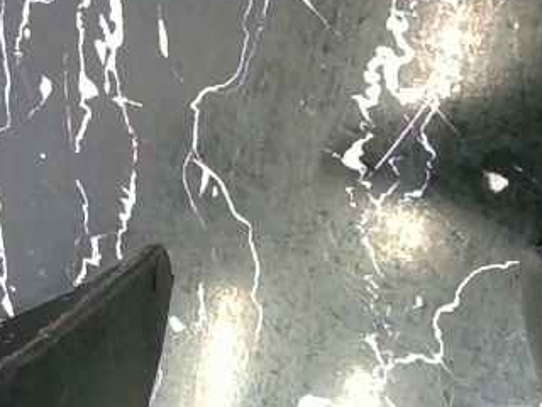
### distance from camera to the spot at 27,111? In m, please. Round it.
0.24m.

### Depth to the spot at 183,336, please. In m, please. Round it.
0.23m.

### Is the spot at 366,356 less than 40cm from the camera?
Yes.

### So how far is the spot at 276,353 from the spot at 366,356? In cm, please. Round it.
3cm.

